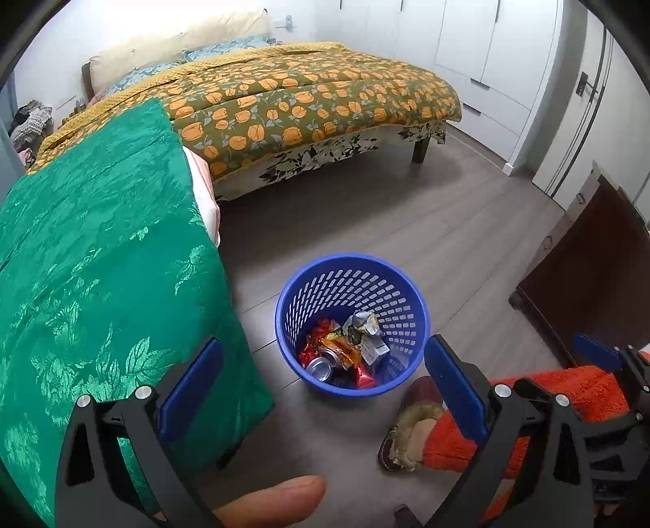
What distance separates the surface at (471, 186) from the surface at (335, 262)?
The surface at (471, 186) and the surface at (335, 262) are 1032 mm apart.
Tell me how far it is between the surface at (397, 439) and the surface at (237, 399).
Going straight from the surface at (397, 439) to the surface at (237, 399) covers 368 mm.
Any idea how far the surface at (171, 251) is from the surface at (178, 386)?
The actual distance between the surface at (171, 251) and the surface at (178, 386) is close to 127 mm.
